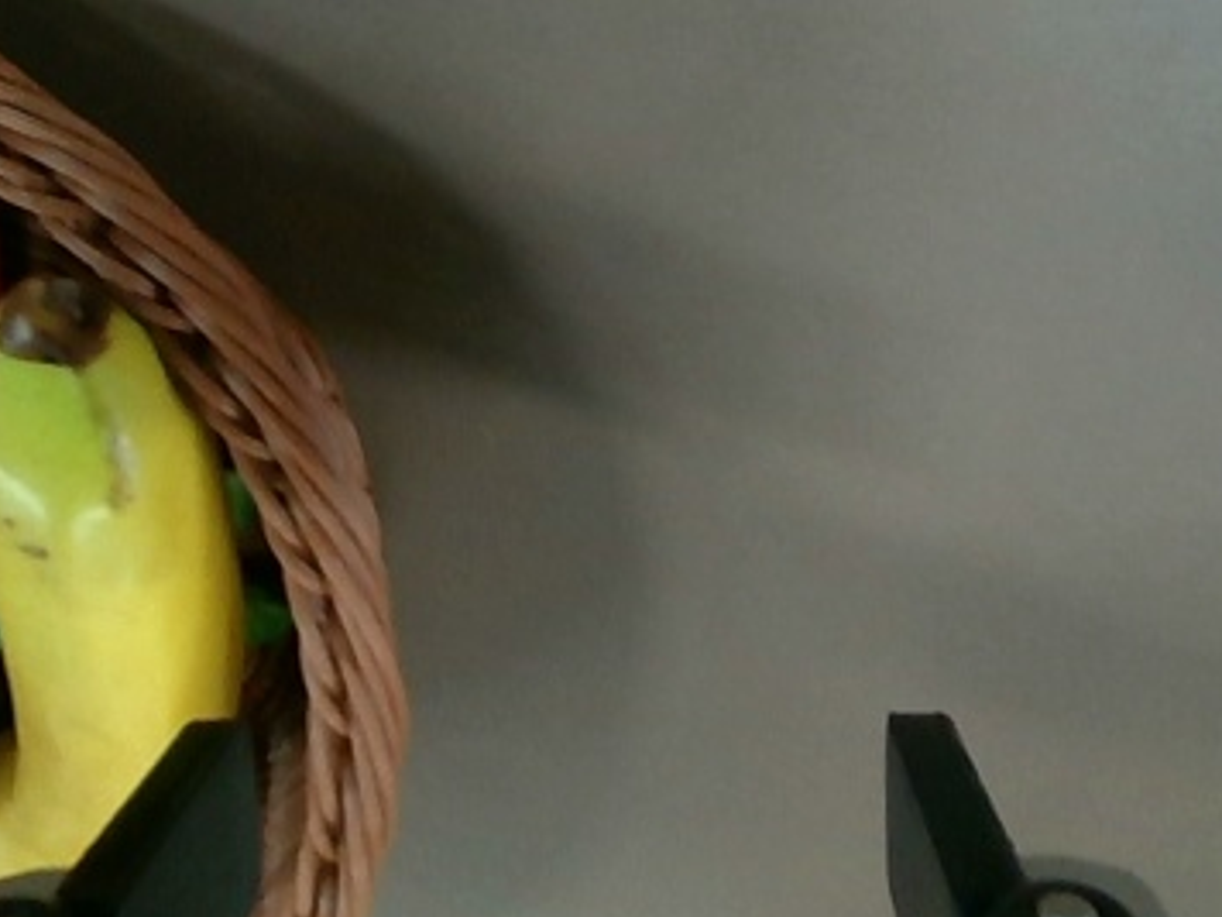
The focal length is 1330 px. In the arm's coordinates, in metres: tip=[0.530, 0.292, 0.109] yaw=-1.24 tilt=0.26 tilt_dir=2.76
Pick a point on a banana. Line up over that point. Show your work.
Banana: at (94, 496)
Going straight down, the gripper lands at: (691, 408)
Gap right in the picture ≈ -0.076 m
Gap up in the picture ≈ 0.018 m, ignoring height (the point only appears below the landing spot because of the viewpoint)
Picture right, in the arm's axes = (cos(yaw), sin(yaw)) = (cos(-1.24), sin(-1.24)) = (0.325, -0.946)
Picture up, in the arm's axes = (-sin(yaw), cos(yaw)) = (0.946, 0.325)
Move = gap right · picture right + gap up · picture up = -0.076 · (0.325, -0.946) + 0.018 · (0.946, 0.325) = (-0.008, 0.078) m
Target = tip + move = (0.530, 0.292) + (-0.008, 0.078) = (0.522, 0.370) m
Distance to move = √((-0.008)² + 0.078²) = 0.078 m
Already lined up (within 0.02 m)? 0.078 ≥ 0.02, so no
